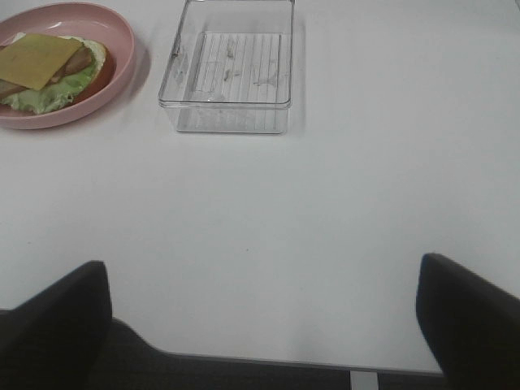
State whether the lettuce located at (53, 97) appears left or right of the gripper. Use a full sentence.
The lettuce located at (53, 97) lies to the gripper's left.
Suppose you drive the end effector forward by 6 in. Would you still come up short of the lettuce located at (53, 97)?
Yes
